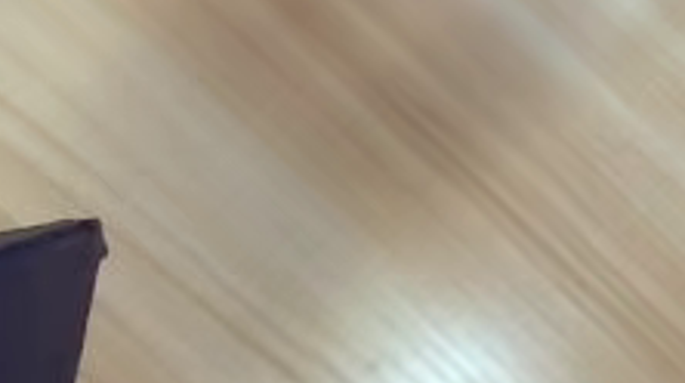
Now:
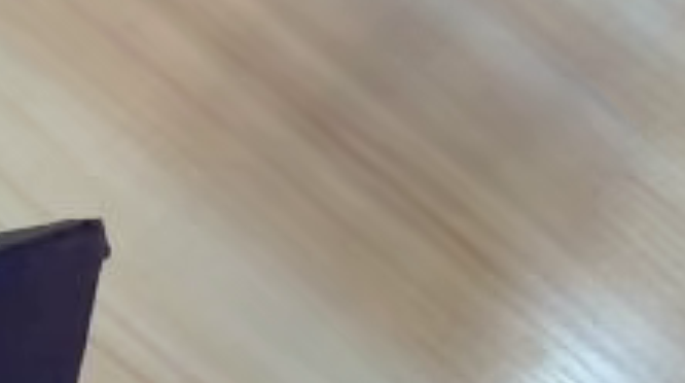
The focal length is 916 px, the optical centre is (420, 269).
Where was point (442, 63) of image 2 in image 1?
[484, 46]
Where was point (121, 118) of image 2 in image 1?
[199, 72]
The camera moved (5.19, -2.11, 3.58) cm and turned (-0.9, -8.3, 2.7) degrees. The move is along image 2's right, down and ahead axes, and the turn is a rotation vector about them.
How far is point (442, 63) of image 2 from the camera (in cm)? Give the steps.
Same point in image 1: (484, 46)
Lens distortion: small
Without the rotation = (484, 46) rotated by (0.9, 8.3, -2.7) degrees = (609, 20)
Disparity in x = 609 - 442 = 167 px
Pixels from centre = 609 - 420 = 189 px
Depth = (focal length * move right - pixels from centre * move ahead) / disparity = (916 * 5.19 - 189 * 3.58) / 167 = (4754.04 - 676.62) / 167 = 4077.42 / 167 = 24.4 cm
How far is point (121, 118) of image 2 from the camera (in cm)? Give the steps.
Same point in image 1: (199, 72)
Lens distortion: small
Without the rotation = (199, 72) rotated by (0.9, 8.3, -2.7) degrees = (326, 69)
Disparity in x = 326 - 121 = 205 px
Pixels from centre = 326 - 420 = -94 px
Depth = (focal length * move right - pixels from centre * move ahead) / disparity = (916 * 5.19 - (-94) * 3.58) / 205 = (4754.04 - (-336.52)) / 205 = 5090.56 / 205 = 24.8 cm
